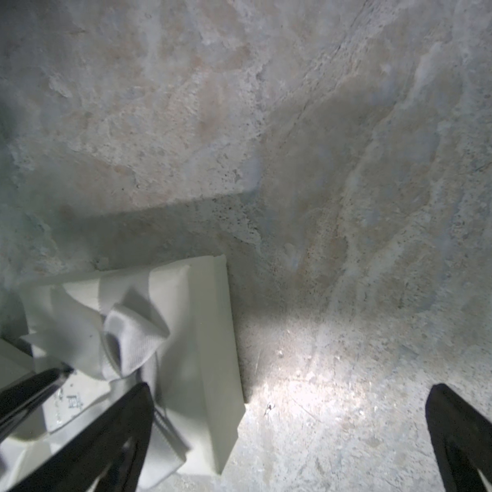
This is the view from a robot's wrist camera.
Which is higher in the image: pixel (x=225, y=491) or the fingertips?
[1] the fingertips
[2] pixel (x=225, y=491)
1
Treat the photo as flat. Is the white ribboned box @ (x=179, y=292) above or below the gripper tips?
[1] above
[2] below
1
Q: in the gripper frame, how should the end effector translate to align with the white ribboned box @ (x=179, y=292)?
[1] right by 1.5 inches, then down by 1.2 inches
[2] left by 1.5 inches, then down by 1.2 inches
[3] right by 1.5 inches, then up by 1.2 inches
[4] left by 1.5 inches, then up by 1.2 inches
4
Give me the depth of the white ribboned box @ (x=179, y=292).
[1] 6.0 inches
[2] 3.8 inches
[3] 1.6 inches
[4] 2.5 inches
2
